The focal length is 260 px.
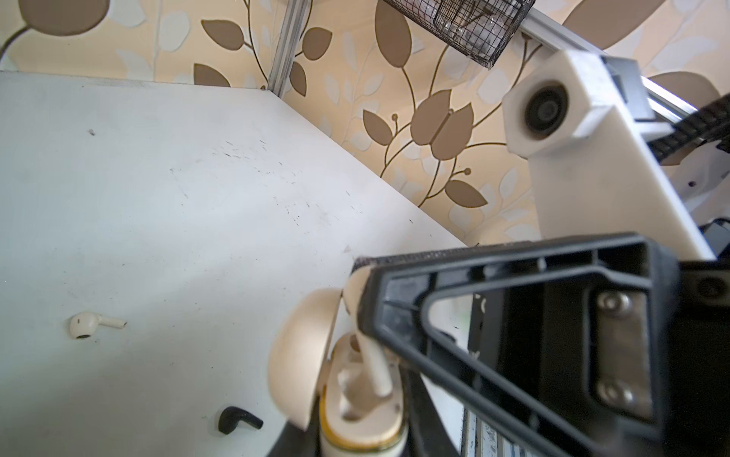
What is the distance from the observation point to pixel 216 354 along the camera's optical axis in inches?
8.92

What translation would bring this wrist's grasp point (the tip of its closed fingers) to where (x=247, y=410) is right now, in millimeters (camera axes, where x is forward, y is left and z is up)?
(116, 96, -90)

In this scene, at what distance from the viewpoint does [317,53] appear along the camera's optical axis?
2.326ft

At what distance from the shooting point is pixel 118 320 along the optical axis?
0.207 m

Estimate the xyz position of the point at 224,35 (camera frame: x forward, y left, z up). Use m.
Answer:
(0.570, 0.315, 0.402)

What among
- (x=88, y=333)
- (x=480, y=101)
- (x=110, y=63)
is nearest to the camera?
(x=88, y=333)

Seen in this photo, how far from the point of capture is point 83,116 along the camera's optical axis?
0.340m

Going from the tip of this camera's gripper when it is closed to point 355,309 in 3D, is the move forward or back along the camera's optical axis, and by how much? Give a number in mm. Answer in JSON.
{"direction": "back", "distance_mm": 28}

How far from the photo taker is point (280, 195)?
42.4 cm

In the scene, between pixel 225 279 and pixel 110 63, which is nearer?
pixel 225 279

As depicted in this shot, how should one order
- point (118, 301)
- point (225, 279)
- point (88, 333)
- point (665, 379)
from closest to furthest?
point (665, 379), point (88, 333), point (118, 301), point (225, 279)

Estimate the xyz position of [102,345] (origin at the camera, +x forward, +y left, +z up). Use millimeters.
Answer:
(195, 201, -84)

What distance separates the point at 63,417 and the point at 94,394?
1.5 cm

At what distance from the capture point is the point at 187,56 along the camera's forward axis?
20.80 inches

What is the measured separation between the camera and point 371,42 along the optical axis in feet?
2.108

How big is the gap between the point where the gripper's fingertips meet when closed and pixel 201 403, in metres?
0.182

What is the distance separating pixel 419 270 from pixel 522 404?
0.138 feet

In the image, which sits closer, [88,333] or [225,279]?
[88,333]

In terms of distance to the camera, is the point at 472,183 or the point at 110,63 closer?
the point at 110,63

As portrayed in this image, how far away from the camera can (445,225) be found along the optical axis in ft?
2.368

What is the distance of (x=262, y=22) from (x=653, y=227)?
79.5cm

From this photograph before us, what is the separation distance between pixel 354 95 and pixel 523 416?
0.750m

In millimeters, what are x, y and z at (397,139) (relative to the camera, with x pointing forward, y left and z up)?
(697, -88, 226)

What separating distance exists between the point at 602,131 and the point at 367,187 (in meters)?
0.515

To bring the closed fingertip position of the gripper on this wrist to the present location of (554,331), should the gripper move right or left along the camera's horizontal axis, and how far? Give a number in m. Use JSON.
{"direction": "right", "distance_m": 0.060}

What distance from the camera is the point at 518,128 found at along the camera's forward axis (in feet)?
0.382

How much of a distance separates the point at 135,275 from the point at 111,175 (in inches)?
5.61
